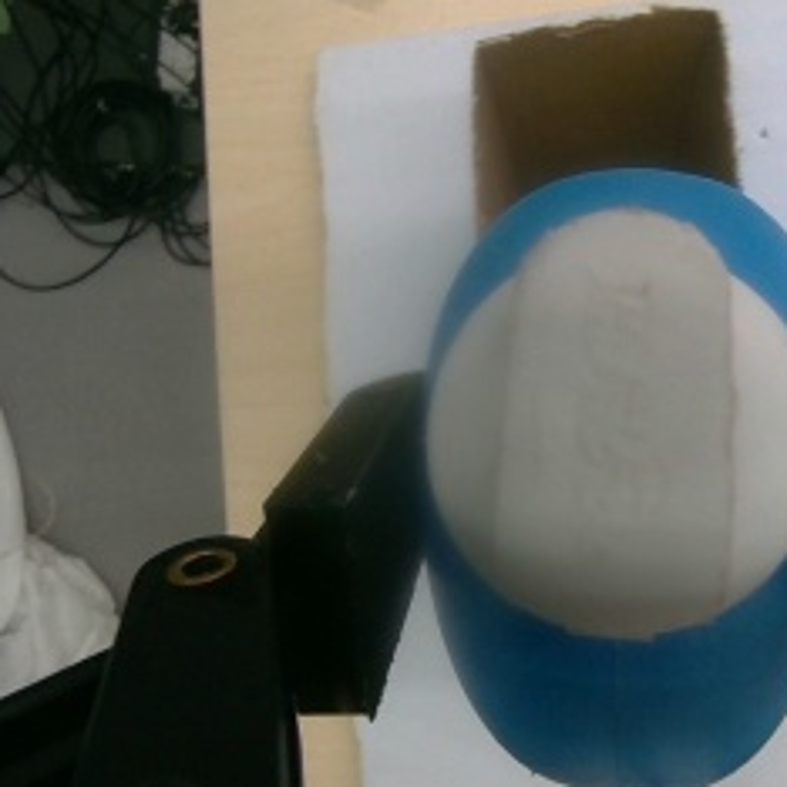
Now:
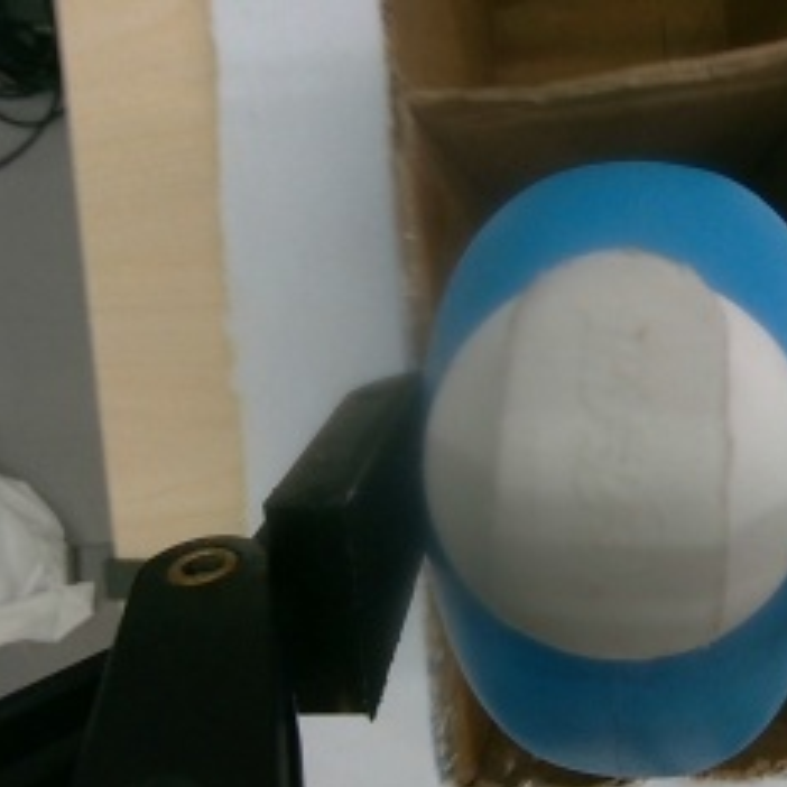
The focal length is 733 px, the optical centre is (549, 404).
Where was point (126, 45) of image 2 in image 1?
[258, 216]
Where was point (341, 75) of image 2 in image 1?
[414, 238]
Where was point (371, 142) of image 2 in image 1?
[435, 284]
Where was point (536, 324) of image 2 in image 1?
moved
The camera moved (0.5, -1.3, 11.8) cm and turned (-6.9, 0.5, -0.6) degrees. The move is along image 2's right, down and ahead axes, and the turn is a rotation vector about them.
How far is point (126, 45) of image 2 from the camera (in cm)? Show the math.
Same point in image 1: (258, 216)
Lens distortion: small
Corrected for the turn = (258, 216) rotated by (6.9, -0.5, 0.6) degrees = (241, 114)
Parallax in x = 241 - 126 = 115 px
Pixels from centre = 241 - 549 = -308 px
Depth = (focal length * move right - pixels from centre * move ahead) / parallax = (733 * 0.5 - (-308) * 11.8) / 115 = (366.5 - (-3634.4)) / 115 = 4000.9 / 115 = 34.8 cm
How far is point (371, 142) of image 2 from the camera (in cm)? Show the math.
Same point in image 1: (435, 284)
Lens distortion: small
Corrected for the turn = (435, 284) rotated by (6.9, -0.5, 0.6) degrees = (427, 190)
Parallax in x = 427 - 371 = 56 px
Pixels from centre = 427 - 549 = -122 px
Depth = (focal length * move right - pixels from centre * move ahead) / parallax = (733 * 0.5 - (-122) * 11.8) / 56 = (366.5 - (-1439.6)) / 56 = 1806.1 / 56 = 32.3 cm
